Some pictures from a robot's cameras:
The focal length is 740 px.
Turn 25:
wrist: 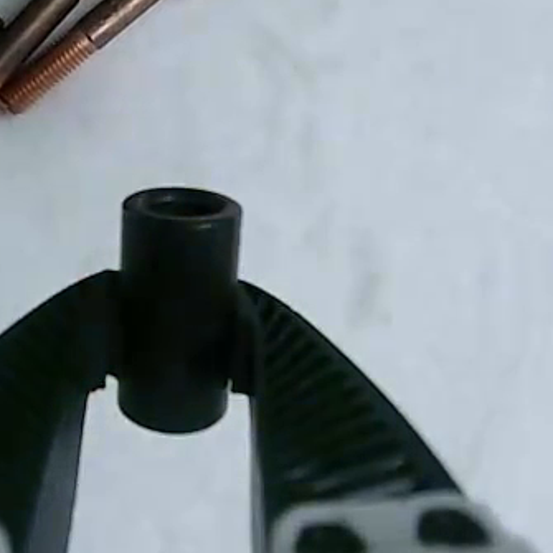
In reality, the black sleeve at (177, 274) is 2 cm wide.
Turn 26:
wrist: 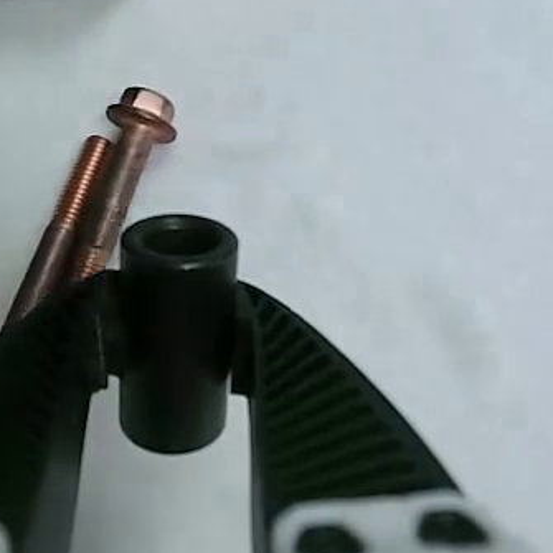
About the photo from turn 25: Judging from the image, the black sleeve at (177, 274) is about 4 cm long.
